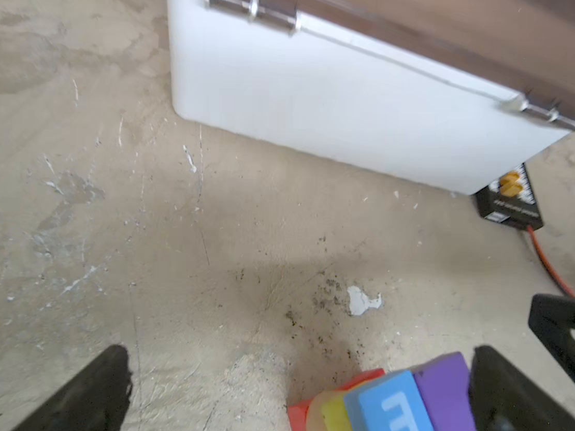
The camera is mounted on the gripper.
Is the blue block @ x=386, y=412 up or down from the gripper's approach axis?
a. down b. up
a

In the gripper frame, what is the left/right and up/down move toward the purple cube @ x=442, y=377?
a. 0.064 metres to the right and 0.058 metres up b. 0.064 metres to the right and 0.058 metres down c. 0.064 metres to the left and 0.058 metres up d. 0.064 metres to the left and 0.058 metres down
b

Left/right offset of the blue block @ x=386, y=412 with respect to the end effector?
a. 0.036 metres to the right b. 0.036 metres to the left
a

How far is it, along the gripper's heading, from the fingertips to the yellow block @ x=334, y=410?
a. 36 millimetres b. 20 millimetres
a

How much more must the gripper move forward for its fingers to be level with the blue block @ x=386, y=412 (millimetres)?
23 millimetres.

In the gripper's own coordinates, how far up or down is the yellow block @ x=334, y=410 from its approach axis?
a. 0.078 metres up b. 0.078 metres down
b

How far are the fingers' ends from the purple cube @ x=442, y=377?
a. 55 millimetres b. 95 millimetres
b

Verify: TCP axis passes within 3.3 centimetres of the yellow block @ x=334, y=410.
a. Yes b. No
b

